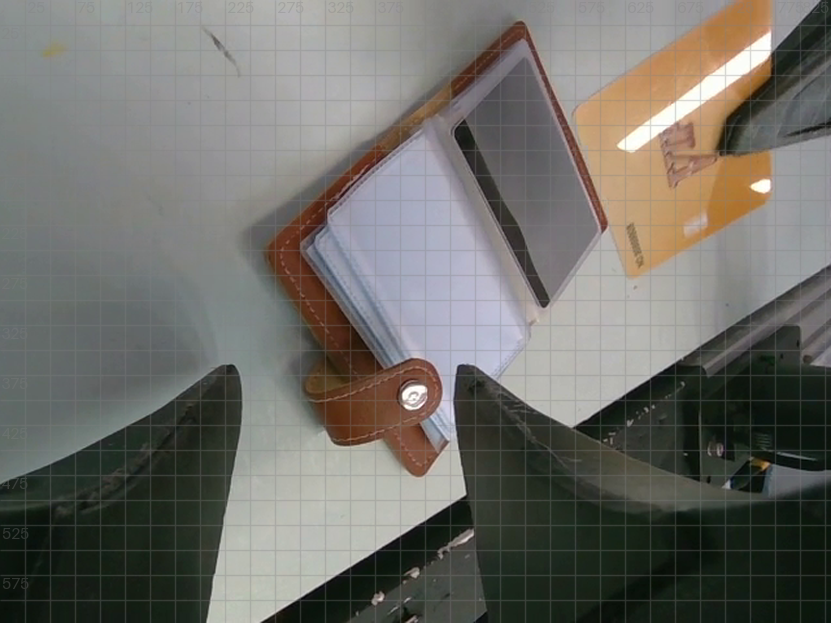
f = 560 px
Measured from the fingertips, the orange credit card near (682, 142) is 12 centimeters away.
